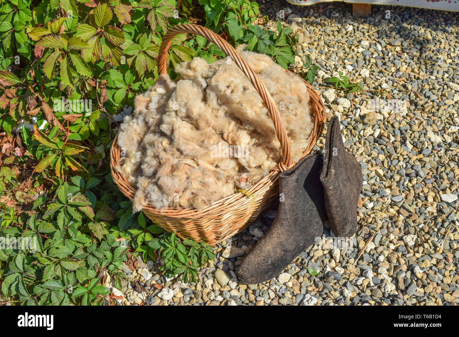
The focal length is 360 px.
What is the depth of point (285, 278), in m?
2.06
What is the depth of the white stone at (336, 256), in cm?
210.2
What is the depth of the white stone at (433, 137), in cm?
250.4
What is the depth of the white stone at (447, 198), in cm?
223.2
